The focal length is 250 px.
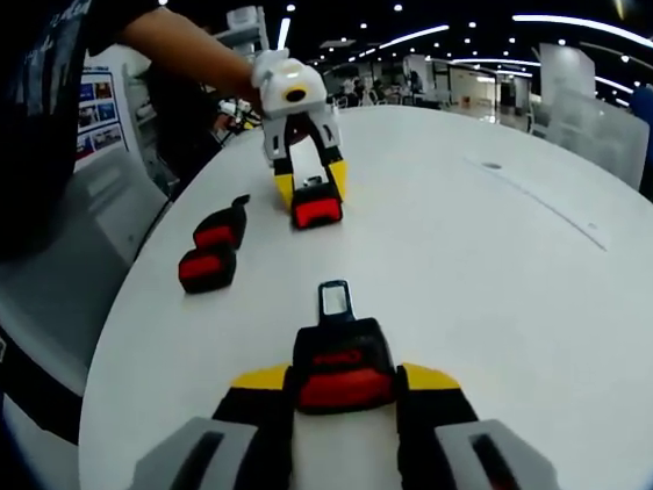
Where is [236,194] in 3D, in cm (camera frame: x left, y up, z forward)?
(15.5, 8.8, 39.8)

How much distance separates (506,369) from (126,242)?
49.2 centimetres

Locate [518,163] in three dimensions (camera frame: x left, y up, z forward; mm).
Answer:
(-391, 178, 372)

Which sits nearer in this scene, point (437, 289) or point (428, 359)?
point (428, 359)

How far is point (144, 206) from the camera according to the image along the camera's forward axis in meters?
0.385

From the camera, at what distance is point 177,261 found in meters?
0.257

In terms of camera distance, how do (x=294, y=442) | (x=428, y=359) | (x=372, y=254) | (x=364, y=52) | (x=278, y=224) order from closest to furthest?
(x=294, y=442)
(x=428, y=359)
(x=372, y=254)
(x=278, y=224)
(x=364, y=52)

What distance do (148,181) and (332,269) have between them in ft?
1.559

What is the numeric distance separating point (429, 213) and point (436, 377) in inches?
7.90

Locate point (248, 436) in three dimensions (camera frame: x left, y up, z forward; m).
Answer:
(0.023, -0.052, 0.050)

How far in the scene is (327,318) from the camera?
15.0 centimetres

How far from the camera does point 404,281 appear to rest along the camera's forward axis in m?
0.176

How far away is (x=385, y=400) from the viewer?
0.096 meters

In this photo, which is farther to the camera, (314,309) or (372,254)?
(372,254)

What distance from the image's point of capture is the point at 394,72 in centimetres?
481.5

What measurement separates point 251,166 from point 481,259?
0.515 metres

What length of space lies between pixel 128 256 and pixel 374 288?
0.381 m

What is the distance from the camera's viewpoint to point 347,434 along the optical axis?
0.314 ft

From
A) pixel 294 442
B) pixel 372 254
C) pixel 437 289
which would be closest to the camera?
pixel 294 442

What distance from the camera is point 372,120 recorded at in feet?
2.923

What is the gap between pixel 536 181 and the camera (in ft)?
0.971

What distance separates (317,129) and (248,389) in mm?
282

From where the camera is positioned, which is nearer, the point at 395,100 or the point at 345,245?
the point at 345,245
